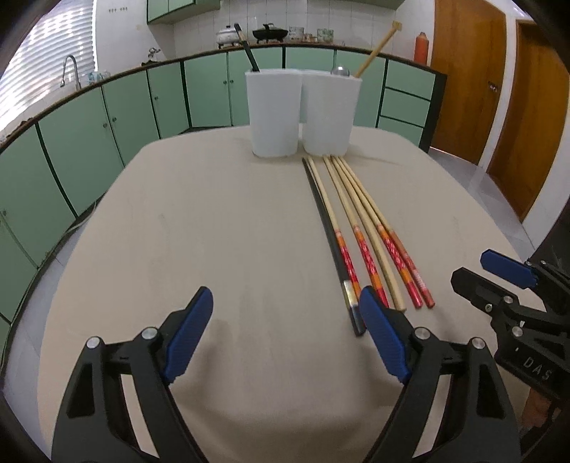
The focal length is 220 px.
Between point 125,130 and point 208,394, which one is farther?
point 125,130

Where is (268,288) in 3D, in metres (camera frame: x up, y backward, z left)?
(-0.040, -0.156, 0.013)

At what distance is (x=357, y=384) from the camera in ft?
0.34

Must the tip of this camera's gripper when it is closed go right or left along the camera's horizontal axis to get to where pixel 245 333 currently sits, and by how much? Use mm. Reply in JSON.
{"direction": "left", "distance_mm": 27}

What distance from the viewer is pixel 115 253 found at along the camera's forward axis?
0.570 ft

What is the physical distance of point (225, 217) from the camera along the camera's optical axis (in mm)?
209

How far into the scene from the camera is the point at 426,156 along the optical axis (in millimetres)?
343

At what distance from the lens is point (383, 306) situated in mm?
90

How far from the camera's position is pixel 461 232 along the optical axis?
0.654ft

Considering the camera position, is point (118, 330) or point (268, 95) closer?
point (118, 330)

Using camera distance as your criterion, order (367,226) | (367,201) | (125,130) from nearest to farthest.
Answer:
(367,226) < (367,201) < (125,130)

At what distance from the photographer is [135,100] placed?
106.6 cm

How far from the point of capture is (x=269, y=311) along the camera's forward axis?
0.468ft

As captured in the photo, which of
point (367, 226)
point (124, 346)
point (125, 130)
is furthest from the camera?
point (125, 130)

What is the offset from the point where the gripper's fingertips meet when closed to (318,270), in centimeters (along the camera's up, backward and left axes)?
(0.6, -3.6, -2.5)

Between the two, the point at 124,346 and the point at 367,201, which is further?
the point at 367,201

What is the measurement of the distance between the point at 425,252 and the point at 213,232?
7.91 inches

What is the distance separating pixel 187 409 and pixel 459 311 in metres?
0.21

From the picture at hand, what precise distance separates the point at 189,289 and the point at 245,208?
0.328 ft

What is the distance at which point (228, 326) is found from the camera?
0.13 meters

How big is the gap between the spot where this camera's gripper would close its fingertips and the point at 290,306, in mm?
22

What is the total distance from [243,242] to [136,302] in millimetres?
108

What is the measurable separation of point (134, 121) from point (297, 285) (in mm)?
1685

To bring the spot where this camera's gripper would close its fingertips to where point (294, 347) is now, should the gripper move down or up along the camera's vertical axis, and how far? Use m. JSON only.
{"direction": "down", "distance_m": 0.037}

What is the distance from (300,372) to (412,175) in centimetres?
30.1

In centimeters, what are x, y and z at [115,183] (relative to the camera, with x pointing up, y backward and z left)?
(8.2, -27.0, 27.8)

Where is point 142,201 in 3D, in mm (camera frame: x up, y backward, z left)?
(41, -232, 182)
